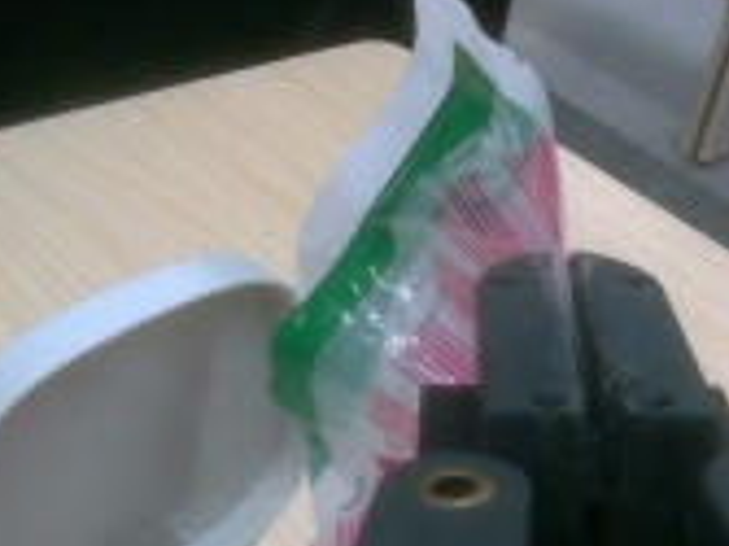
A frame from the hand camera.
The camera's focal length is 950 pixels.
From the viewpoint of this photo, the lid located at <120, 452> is 185 mm away.
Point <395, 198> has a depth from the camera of 135 mm.
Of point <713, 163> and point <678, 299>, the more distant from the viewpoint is point <713, 163>.
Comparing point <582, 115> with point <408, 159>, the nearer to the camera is point <408, 159>.
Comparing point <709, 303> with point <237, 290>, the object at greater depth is point <709, 303>.
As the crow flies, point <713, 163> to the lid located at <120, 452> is 1891 mm.
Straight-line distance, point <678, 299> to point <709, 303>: 16 mm.
